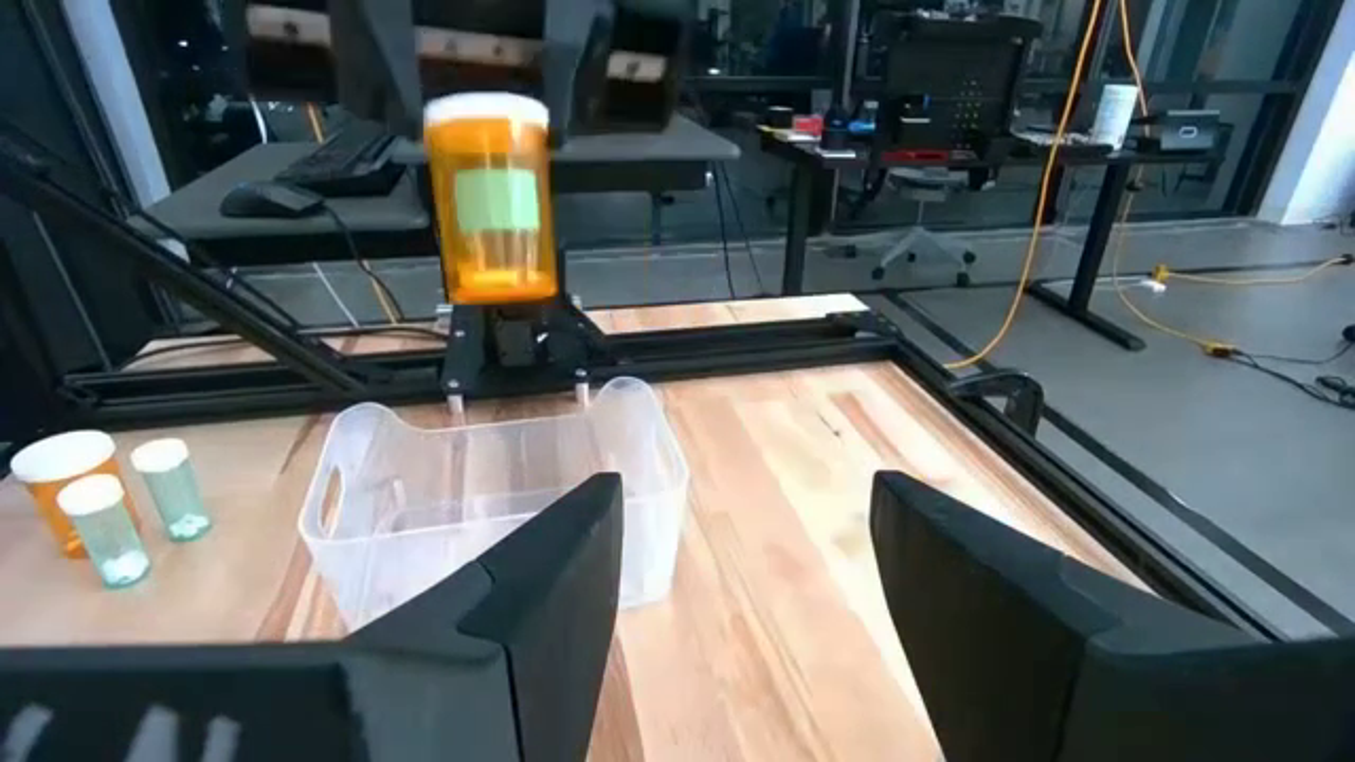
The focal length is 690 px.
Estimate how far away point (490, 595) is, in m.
0.07
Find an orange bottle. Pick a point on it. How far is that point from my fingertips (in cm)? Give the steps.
Where the fingertips would meet: pixel (760, 497), depth ≈ 10.9 cm
Orange bottle: pixel (488, 128), depth ≈ 22.8 cm
Ahead = object depth − fingertip depth = 22.8 − 10.9 = 11.9 cm
Right of the fingertips ≈ -7.9 cm
Down from the fingertips ≈ -10.3 cm
Straight-line distance = √(ahead² + right² + down²) = √(11.9² + (-7.9)² + (-10.3)²) = 17.6 cm
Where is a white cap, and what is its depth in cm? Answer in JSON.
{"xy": [92, 494], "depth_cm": 36.7}
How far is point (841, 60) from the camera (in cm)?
335.9
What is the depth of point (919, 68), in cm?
207.7
